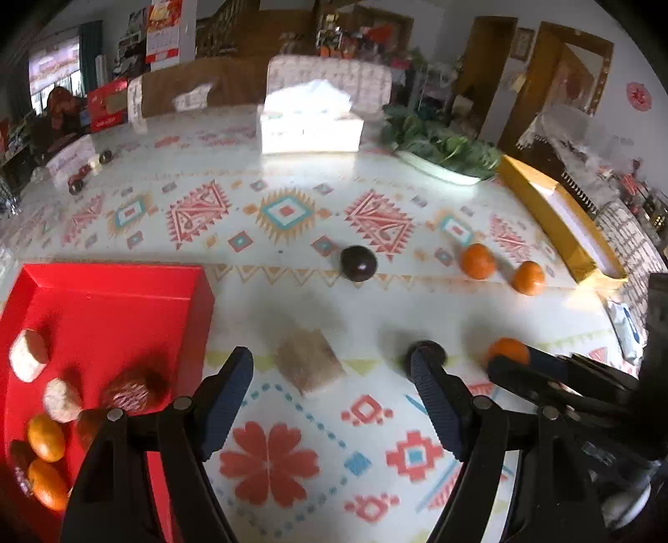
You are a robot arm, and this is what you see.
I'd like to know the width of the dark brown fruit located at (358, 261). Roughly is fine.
1 inch.
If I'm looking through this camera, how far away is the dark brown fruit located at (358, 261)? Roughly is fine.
7 inches.
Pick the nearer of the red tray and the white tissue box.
The red tray.
